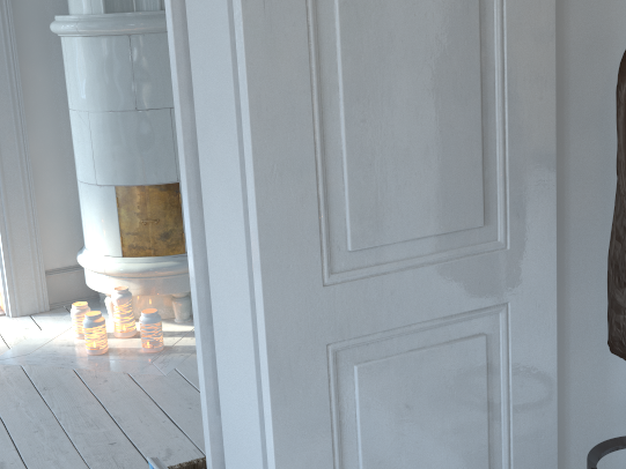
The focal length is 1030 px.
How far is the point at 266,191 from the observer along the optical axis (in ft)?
5.89

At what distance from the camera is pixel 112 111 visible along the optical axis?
426 cm

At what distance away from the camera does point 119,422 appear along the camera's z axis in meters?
3.52

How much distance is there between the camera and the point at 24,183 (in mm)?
4644

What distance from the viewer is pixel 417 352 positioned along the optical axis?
2007 mm

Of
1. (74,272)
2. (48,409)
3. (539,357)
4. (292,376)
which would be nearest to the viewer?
(292,376)

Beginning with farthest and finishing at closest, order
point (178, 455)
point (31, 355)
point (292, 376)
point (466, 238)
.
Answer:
1. point (31, 355)
2. point (178, 455)
3. point (466, 238)
4. point (292, 376)

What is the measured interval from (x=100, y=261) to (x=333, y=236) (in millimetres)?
2772

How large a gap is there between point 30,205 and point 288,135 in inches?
123

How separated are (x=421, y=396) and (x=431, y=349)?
10 centimetres

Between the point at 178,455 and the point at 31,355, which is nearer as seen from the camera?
the point at 178,455

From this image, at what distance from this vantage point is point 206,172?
202cm

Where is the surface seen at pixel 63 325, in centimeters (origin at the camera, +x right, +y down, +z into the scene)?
(-111, 40, 457)

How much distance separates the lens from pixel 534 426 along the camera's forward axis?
7.16 feet

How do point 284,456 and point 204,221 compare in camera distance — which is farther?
point 204,221

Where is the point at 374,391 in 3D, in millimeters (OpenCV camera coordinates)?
(118, 302, 1980)

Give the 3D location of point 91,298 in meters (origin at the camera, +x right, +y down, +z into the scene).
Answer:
(-1.05, 0.31, 4.92)

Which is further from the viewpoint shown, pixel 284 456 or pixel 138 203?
pixel 138 203

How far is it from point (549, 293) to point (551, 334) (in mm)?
90

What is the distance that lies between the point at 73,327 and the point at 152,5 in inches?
55.2

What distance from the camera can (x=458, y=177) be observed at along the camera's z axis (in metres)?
1.97

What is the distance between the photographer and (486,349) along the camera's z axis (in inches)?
82.1

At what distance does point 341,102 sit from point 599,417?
1.06 metres
